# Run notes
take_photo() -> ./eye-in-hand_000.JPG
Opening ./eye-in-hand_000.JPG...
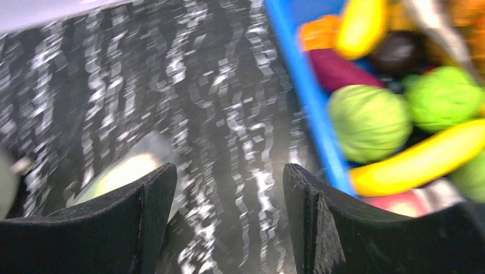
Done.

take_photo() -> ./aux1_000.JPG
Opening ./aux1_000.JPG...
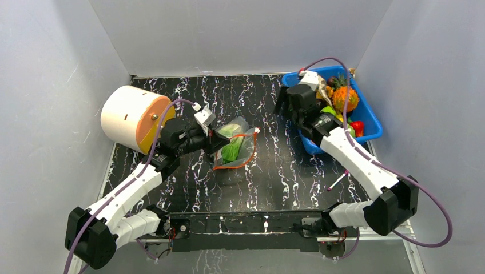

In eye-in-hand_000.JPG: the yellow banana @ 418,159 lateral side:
right
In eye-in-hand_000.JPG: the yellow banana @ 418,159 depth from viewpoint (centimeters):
24.9
